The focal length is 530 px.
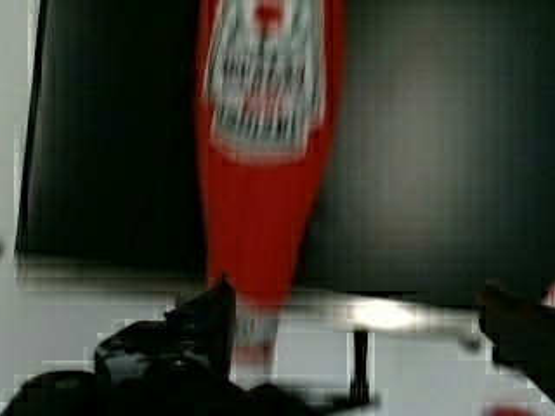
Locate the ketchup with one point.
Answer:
[266, 148]

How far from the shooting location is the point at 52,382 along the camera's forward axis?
95 mm

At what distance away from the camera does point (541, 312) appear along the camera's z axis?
144 mm

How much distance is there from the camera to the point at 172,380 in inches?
3.83

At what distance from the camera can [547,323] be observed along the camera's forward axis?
5.51 inches

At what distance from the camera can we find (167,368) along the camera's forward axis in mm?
101

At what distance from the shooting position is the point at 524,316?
151 mm
